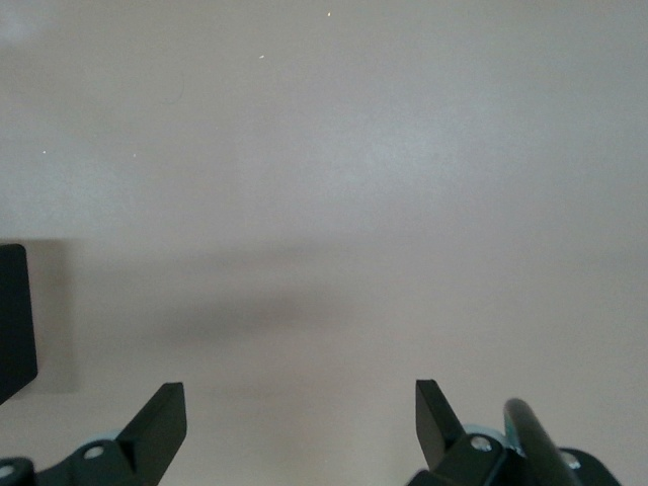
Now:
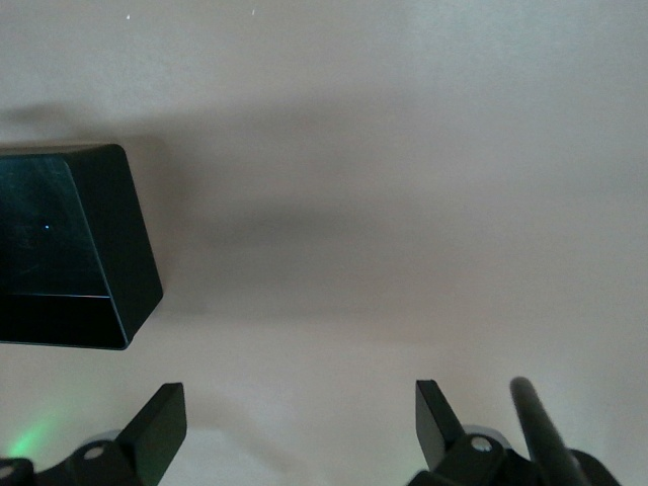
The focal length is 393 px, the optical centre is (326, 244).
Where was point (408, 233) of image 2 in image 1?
[243, 306]
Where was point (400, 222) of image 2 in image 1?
[236, 298]
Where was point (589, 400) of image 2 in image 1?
[396, 445]
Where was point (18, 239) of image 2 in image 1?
out of view
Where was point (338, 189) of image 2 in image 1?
[191, 273]
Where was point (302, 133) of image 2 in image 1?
[164, 232]
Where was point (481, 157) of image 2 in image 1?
[288, 251]
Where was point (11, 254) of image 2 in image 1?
out of view
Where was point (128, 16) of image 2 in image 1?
[44, 151]
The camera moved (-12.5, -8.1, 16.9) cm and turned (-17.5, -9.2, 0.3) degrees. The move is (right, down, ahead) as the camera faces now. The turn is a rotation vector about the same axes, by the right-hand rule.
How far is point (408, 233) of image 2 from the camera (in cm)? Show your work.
In image 1: (243, 306)
Lens distortion: small
Without the rotation = (243, 306) rotated by (17.5, 9.2, -0.3) degrees = (308, 185)
Parallax in x = 308 - 408 = -100 px
Pixels from centre = 308 - 326 = -18 px
Depth = (focal length · move right - pixels from centre · move ahead) / parallax = (393 · (-12.5) - (-18) · 16.9) / (-100) = (-4912.5 - (-304.2)) / (-100) = -4608.3 / (-100) = 46.1 cm
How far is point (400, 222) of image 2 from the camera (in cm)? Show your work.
In image 1: (236, 298)
Lens distortion: small
Without the rotation = (236, 298) rotated by (17.5, 9.2, -0.3) degrees = (301, 177)
Parallax in x = 301 - 400 = -99 px
Pixels from centre = 301 - 326 = -25 px
Depth = (focal length · move right - pixels from centre · move ahead) / parallax = (393 · (-12.5) - (-25) · 16.9) / (-99) = (-4912.5 - (-422.5)) / (-99) = -4490 / (-99) = 45.4 cm
